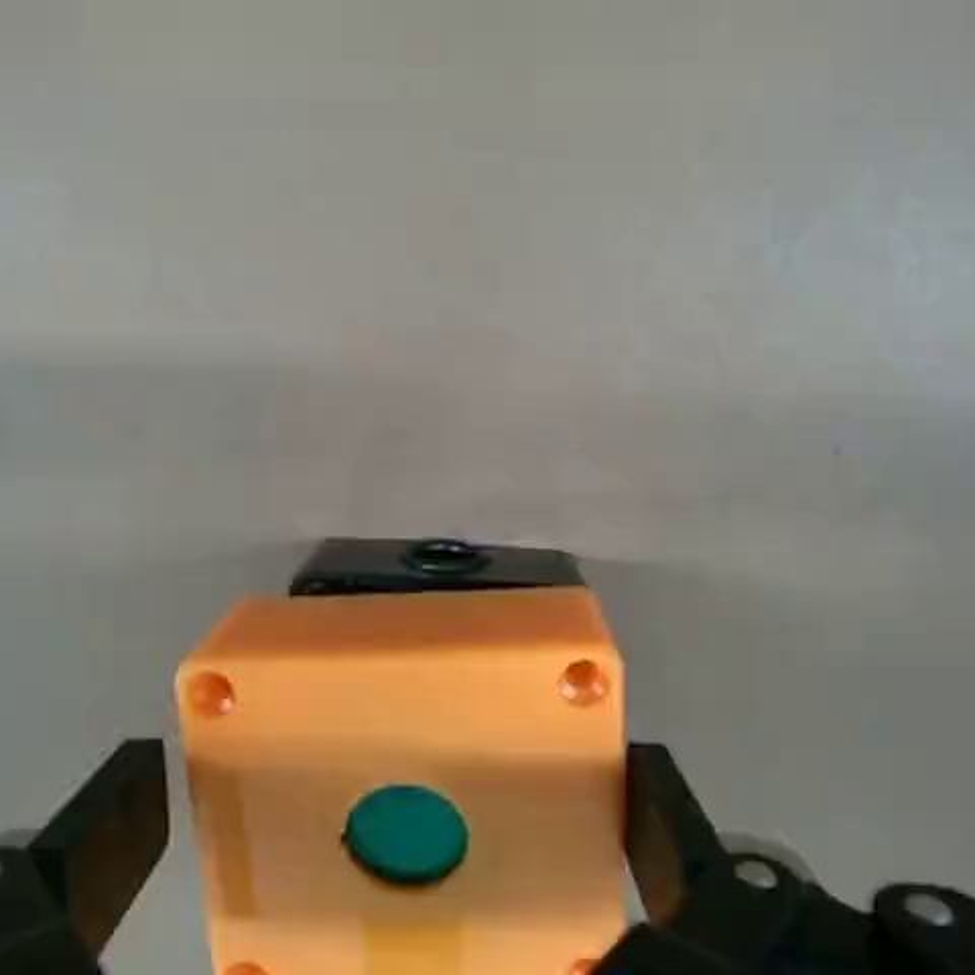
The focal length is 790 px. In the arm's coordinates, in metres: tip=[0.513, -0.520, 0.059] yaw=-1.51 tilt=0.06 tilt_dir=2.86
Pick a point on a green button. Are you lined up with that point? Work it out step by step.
Green button: at (405, 833)
Spot straight below the gripper: (400, 754)
Error right in the image ≈ 0.003 m
Error up in the image ≈ -0.002 m
Image right, in the arm's axes = (cos(yaw), sin(yaw)) = (cos(-1.51), sin(-1.51)) = (0.061, -0.998)
Image up, in the arm's axes = (-sin(yaw), cos(yaw)) = (0.998, 0.061)
Move = error right × image right + error up × image up = 0.003 × (0.061, -0.998) + (-0.002) × (0.998, 0.061) = (-0.002, -0.003) m
Goal = tip + move = (0.513, -0.520) + (-0.002, -0.003) = (0.511, -0.523) m
Distance to move = √((-0.002)² + (-0.003)²) = 0.004 m
Lined up (within 0.02 m)? 0.004 < 0.02, so yes
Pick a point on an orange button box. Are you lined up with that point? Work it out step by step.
Orange button box: at (405, 781)
Spot straight below the gripper: (400, 754)
Error right in the image ≈ 0.002 m
Error up in the image ≈ 0.008 m (as if seen from straight overhead; perspective puts the point's pixel below the landing spot)
Image right, in the arm's axes = (cos(yaw), sin(yaw)) = (cos(-1.51), sin(-1.51)) = (0.061, -0.998)
Image up, in the arm's axes = (-sin(yaw), cos(yaw)) = (0.998, 0.061)
Move = error right × image right + error up × image up = 0.002 × (0.061, -0.998) + 0.008 × (0.998, 0.061) = (0.008, -0.002) m
Goal = tip + move = (0.513, -0.520) + (0.008, -0.002) = (0.521, -0.522) m
Distance to move = √(0.008² + (-0.002)²) = 0.008 m
Lined up (within 0.02 m)? 0.008 < 0.02, so yes
